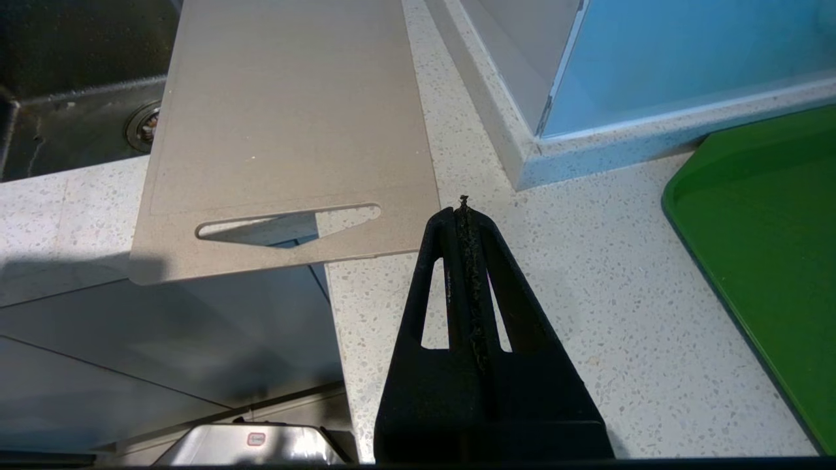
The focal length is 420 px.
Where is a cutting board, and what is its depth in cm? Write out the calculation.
Position in the image: (291, 132)
Opposite edges: (153, 144), (422, 111)
Span in pixels = √((422 - 153)² + (144 - 111)²) = 271 px
Actual span ≈ 25.7 cm
Distance = focal length × actual span / span in pixels = 420 × 25.7 / 271 = 39.8 cm
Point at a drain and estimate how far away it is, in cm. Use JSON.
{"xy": [140, 128], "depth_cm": 67.3}
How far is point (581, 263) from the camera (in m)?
0.335
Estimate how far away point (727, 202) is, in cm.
35.8
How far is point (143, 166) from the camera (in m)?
0.383
